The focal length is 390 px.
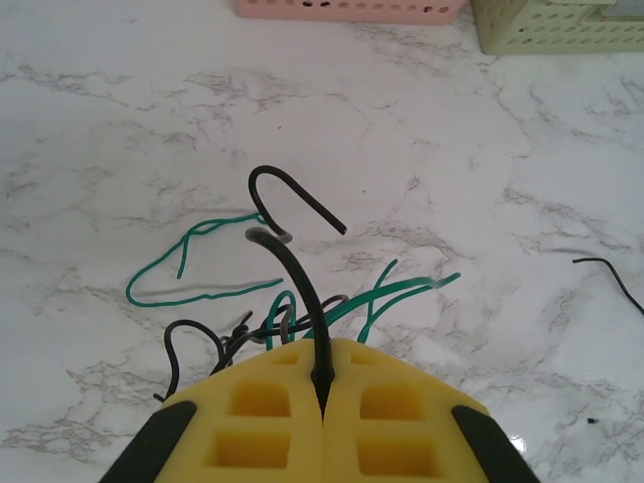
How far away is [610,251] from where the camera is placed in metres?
0.340

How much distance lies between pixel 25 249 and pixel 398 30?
0.348 meters

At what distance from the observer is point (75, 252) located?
0.278 metres

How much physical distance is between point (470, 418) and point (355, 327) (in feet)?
0.780

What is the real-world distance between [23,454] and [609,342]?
17.38 inches

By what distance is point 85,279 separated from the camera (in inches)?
10.86

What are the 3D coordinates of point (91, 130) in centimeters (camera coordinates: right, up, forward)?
(-17.4, 8.4, 29.6)

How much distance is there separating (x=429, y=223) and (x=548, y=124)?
0.509ft

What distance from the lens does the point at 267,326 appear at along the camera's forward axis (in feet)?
0.939

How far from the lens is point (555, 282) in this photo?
32.7 cm

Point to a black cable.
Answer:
(298, 272)

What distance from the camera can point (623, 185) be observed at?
35.4 centimetres

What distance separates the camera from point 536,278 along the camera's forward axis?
0.325m

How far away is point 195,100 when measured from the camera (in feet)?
1.023

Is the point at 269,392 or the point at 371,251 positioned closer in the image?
the point at 269,392

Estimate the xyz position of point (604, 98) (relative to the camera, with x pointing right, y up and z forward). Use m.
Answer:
(0.270, 0.135, 0.369)

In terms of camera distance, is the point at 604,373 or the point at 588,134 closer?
the point at 604,373

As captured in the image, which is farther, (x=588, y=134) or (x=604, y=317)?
(x=588, y=134)

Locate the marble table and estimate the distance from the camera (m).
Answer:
[483, 151], 0.340 m
